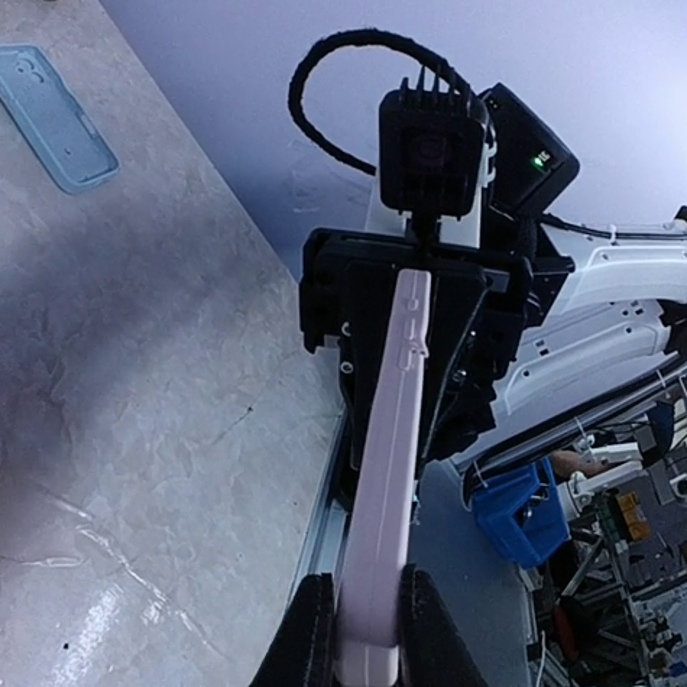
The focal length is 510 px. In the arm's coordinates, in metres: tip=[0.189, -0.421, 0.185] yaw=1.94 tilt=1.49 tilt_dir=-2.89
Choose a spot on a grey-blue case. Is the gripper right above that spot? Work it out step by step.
Grey-blue case: pixel (77, 158)
Where the gripper would land: (13, 662)
Gap right in the picture ≈ -0.141 m (measured parallel to the ground, though from here the point appears right of the landing spot)
Gap up in the picture ≈ 0.313 m
Picture right, in the arm's axes = (cos(yaw), sin(yaw)) = (cos(1.94), sin(1.94)) = (-0.361, 0.933)
Picture up, in the arm's axes = (-sin(yaw), cos(yaw)) = (-0.933, -0.361)
Move = gap right * picture right + gap up * picture up = -0.141 * (-0.361, 0.933) + 0.313 * (-0.933, -0.361) = (-0.241, -0.245) m
Target = tip + move = (0.189, -0.421) + (-0.241, -0.245) = (-0.052, -0.666) m
Distance to move = sqrt((-0.241)^2 + (-0.245)^2) = 0.344 m
Lined up (within 0.02 m)? 0.344 >= 0.02, so no
